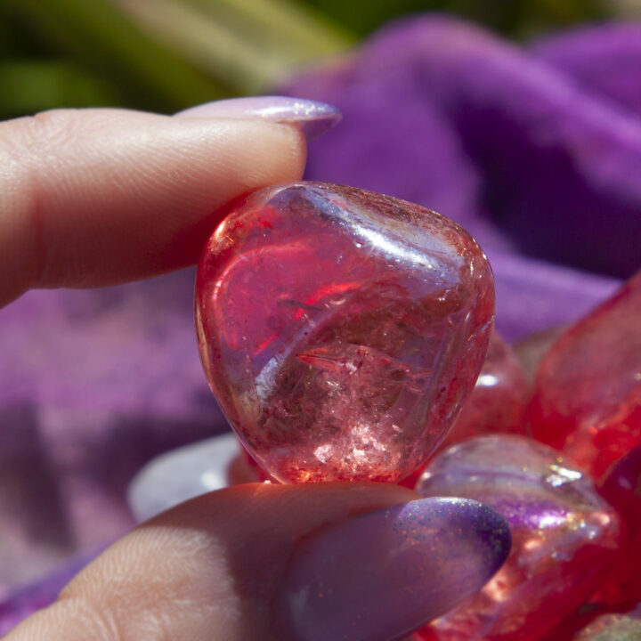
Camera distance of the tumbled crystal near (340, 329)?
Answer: About 10 cm.
